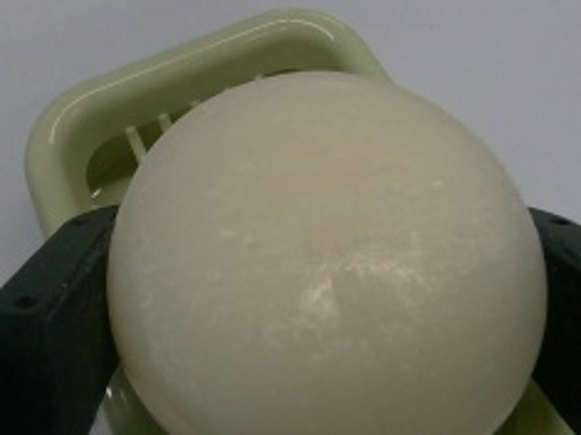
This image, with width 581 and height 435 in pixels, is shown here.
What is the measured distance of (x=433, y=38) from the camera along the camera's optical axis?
17.0 cm

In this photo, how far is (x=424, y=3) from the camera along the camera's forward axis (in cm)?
17.4

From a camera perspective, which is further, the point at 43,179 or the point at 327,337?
the point at 43,179

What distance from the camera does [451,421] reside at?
0.069 meters

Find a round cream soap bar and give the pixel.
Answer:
[325,282]

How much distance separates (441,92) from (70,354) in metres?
0.132

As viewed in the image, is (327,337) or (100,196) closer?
(327,337)

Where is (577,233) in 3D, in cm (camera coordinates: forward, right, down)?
(8.7, 4.5, 0.2)

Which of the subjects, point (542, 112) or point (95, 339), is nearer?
point (95, 339)

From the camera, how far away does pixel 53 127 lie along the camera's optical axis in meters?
0.116

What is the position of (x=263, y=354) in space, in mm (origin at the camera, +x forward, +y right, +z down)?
(65, -3, 17)

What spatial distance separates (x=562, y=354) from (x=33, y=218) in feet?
0.416

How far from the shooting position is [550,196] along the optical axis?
0.153m

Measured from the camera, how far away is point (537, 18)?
17.5cm

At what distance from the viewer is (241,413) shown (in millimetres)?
65

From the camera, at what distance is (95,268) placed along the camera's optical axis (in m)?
0.075

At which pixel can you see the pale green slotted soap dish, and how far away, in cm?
[90,139], 12.3 cm

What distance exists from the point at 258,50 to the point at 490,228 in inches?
3.10

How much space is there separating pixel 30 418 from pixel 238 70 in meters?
0.093
